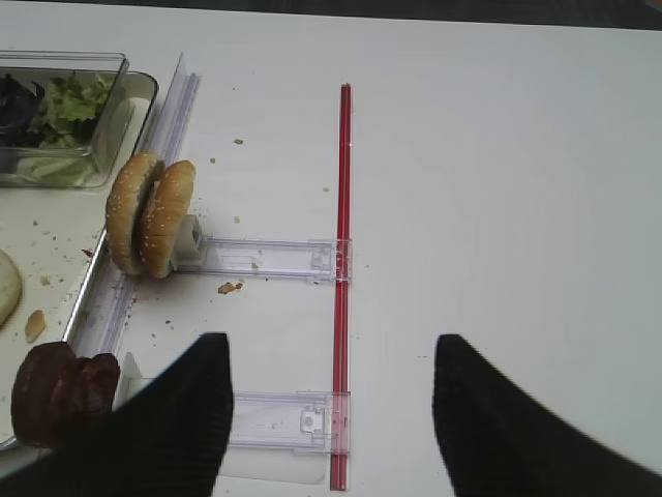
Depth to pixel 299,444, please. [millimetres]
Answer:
approx. 322 millimetres
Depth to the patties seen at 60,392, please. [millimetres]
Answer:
approx. 275 millimetres
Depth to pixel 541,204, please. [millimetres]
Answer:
approx. 451 millimetres
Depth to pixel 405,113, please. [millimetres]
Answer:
approx. 522 millimetres
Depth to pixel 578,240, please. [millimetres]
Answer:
approx. 428 millimetres
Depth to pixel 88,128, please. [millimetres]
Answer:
approx. 458 millimetres
